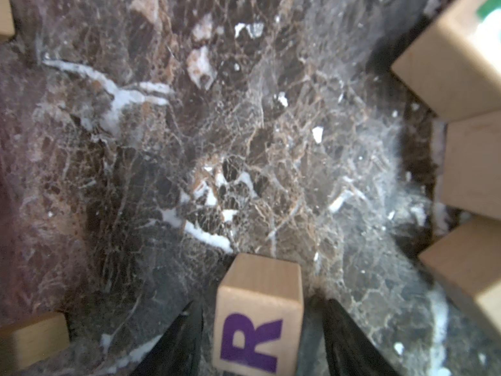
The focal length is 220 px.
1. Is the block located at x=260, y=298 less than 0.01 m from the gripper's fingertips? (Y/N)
N.
